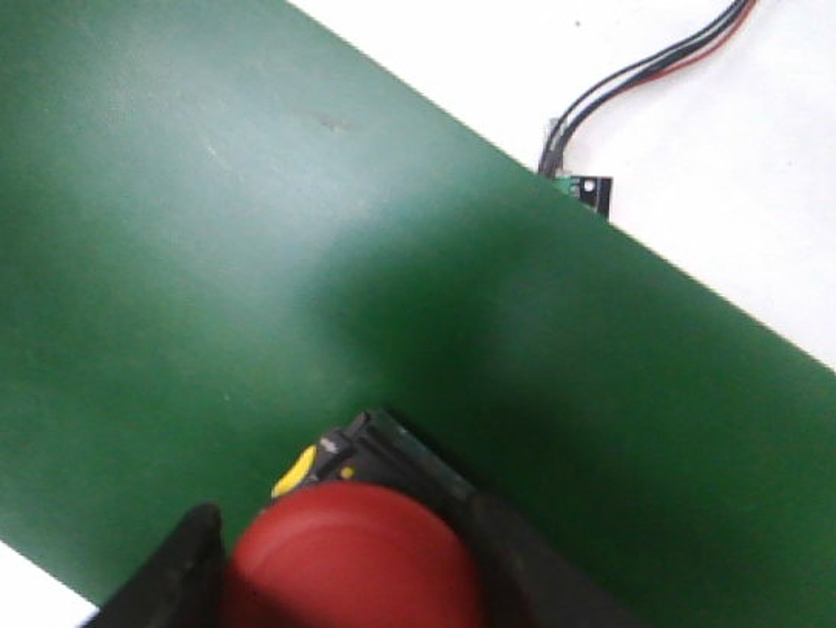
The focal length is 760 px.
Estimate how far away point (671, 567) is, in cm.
18.1
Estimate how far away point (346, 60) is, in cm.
17.5
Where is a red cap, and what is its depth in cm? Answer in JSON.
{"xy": [353, 608], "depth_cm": 9.6}
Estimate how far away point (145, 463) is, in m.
0.19
